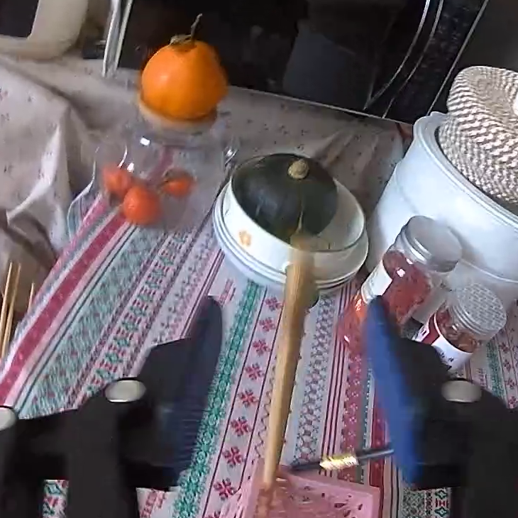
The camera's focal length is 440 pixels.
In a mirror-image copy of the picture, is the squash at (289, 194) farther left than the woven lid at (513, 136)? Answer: No
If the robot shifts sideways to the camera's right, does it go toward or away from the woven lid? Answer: Toward
